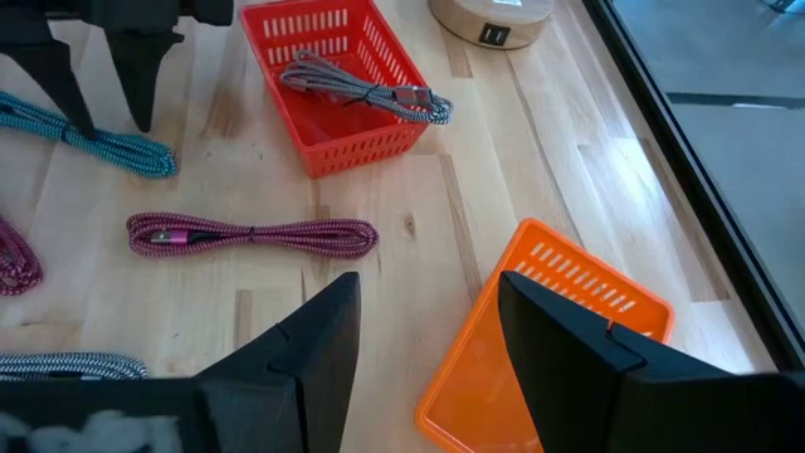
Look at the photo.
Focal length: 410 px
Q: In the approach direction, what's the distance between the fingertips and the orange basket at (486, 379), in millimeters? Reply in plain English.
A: Only counting the approach direction, the orange basket at (486, 379) is forward of the fingertip plane by 127 millimeters.
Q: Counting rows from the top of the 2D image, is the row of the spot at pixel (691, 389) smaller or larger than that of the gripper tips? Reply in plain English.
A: The row number is larger for the spot at pixel (691, 389).
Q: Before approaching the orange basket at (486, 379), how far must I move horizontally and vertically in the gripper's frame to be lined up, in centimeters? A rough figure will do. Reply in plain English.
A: The alignment correction needed for the orange basket at (486, 379) in the gripper frame is 5 centimeters right and 14 centimeters down.
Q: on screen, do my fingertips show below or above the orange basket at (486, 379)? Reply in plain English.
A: The fingertips appear above the orange basket at (486, 379) in the picture.
